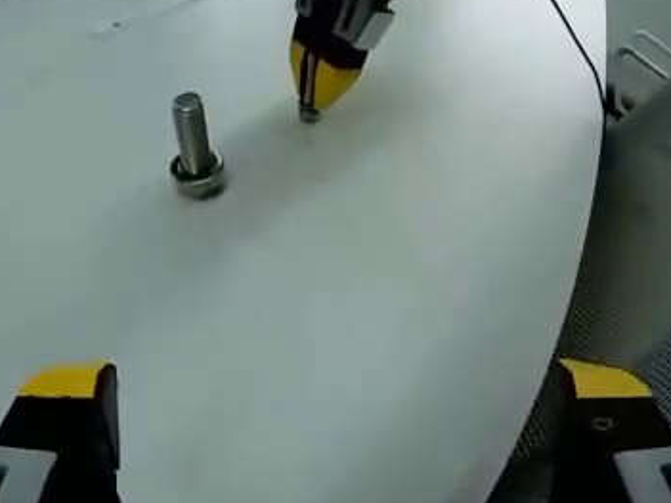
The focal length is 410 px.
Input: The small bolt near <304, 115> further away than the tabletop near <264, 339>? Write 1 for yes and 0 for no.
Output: 1
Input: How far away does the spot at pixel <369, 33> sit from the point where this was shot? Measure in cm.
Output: 23.4cm
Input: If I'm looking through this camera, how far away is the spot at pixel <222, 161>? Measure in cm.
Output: 25.4cm
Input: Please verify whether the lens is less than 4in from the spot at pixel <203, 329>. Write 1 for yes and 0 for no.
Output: 0
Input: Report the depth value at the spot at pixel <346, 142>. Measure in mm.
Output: 303mm
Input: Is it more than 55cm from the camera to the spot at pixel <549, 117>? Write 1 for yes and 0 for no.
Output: 0
